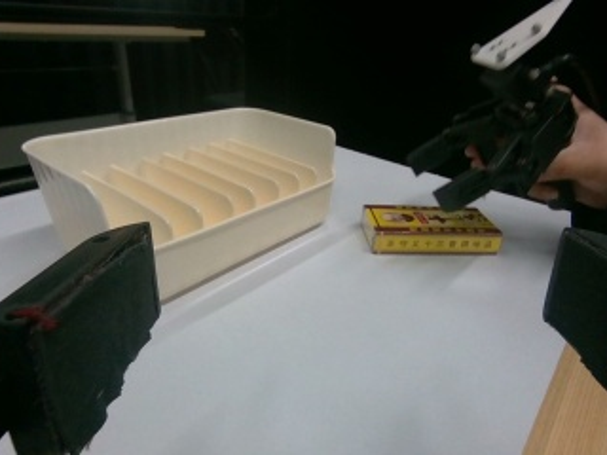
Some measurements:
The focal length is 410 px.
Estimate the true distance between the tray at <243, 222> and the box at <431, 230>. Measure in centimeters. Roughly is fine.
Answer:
17
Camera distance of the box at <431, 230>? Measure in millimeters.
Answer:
374
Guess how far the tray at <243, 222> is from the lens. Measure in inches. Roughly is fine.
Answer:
12
